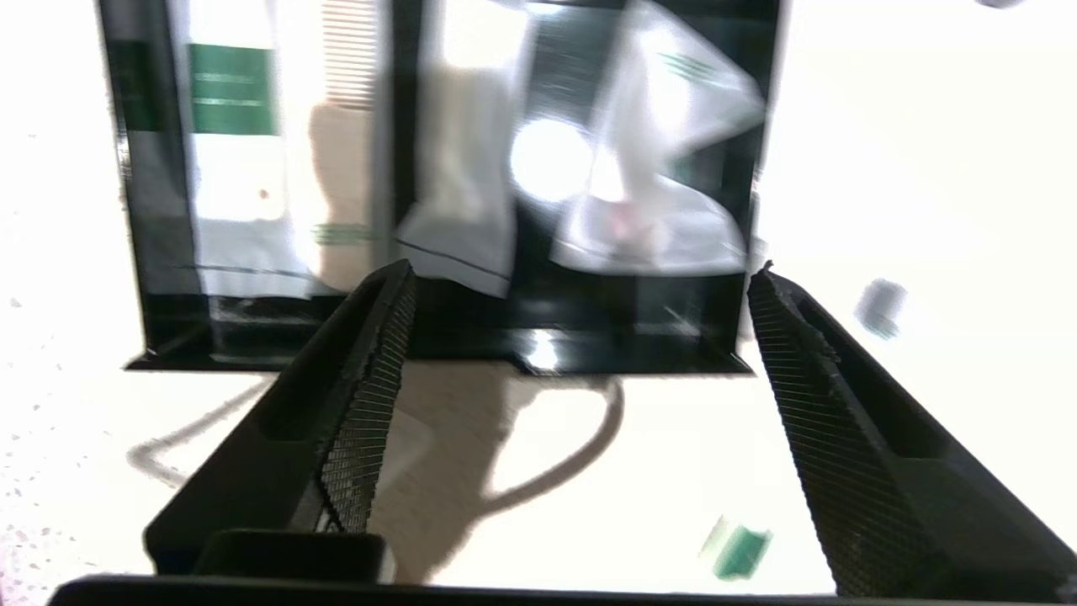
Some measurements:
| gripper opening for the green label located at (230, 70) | 0.026 m. |
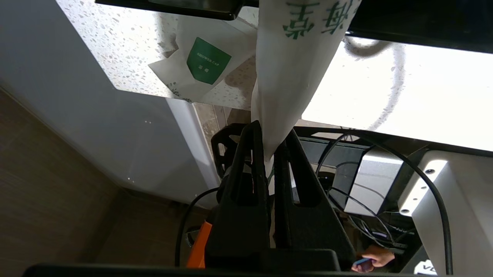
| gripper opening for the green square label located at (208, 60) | 0.028 m. |
